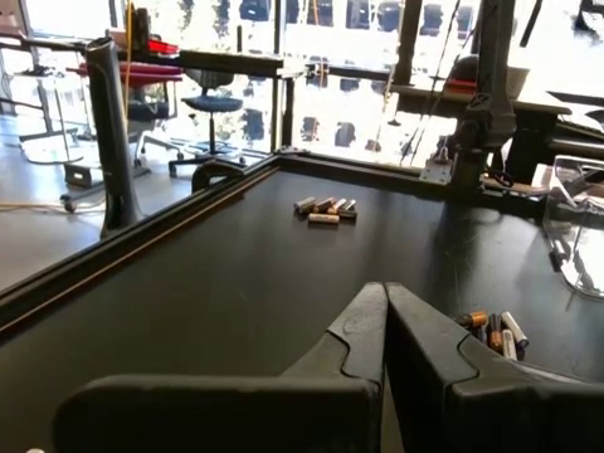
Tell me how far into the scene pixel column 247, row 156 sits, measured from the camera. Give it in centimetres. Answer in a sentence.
Pixel column 247, row 156 appears at a camera distance of 356.3 cm.
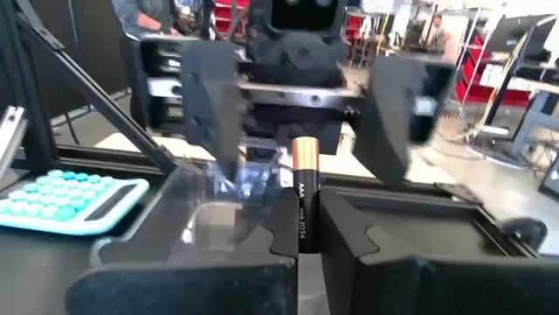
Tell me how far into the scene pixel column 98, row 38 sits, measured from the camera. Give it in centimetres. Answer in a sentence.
Pixel column 98, row 38 appears at a camera distance of 297.2 cm.
